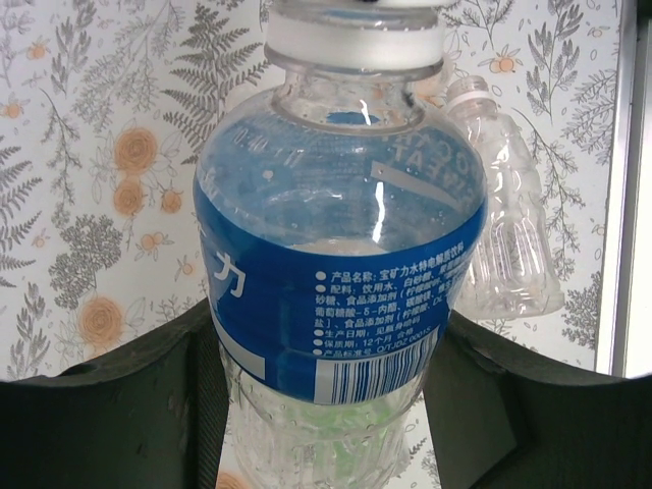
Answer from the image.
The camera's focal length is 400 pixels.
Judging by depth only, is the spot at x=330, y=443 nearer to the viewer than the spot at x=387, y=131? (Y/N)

N

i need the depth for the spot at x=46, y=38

36.0 cm

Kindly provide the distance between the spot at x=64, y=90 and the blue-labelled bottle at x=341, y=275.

39.7 cm

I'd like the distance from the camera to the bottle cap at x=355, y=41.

6.3 cm

